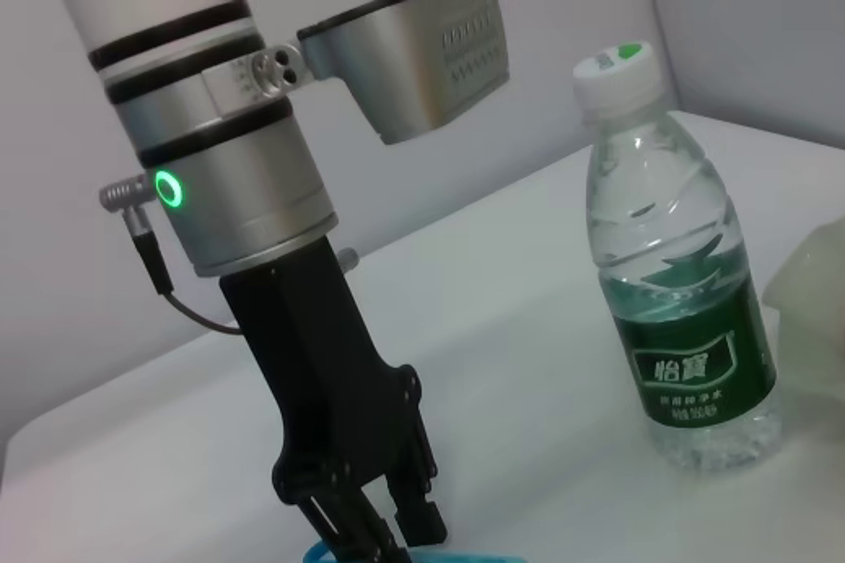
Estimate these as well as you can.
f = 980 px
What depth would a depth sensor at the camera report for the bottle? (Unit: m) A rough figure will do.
Approx. 0.38 metres.

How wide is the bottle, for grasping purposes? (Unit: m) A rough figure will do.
Approx. 0.06 metres.

